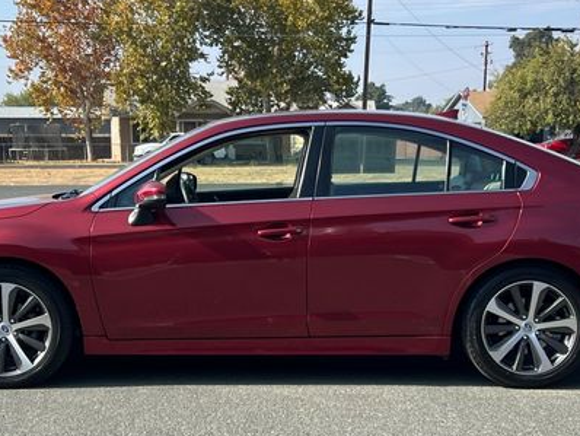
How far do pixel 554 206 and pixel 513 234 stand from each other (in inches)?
12.5

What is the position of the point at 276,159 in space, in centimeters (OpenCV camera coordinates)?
(-9, -36, 514)

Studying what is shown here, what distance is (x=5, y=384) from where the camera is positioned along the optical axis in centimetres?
493

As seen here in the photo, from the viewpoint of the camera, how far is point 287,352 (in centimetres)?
495

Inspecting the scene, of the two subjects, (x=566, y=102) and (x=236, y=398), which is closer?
(x=236, y=398)

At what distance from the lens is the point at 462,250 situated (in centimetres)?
488

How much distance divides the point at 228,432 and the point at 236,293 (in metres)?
0.92

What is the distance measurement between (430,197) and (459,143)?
40 centimetres

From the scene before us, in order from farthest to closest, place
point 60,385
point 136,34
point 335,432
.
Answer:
1. point 136,34
2. point 60,385
3. point 335,432

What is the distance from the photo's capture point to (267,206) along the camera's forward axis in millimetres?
4926

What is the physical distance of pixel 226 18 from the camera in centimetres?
3979

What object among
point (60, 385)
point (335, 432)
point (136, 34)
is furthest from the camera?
point (136, 34)

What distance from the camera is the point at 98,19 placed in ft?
156

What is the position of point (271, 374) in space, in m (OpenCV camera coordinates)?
(-0.12, 1.02, 5.31)

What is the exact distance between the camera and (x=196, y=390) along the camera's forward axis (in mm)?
4949

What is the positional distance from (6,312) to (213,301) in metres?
1.26

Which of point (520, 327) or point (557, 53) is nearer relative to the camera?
point (520, 327)

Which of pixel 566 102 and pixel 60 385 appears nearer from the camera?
pixel 60 385

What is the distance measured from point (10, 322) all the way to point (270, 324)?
5.18ft

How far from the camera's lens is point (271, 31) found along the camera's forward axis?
40469 millimetres

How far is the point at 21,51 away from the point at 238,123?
4778 centimetres

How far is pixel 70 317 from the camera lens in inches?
194

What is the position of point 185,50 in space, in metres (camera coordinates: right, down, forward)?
(-5.03, -8.05, 39.85)
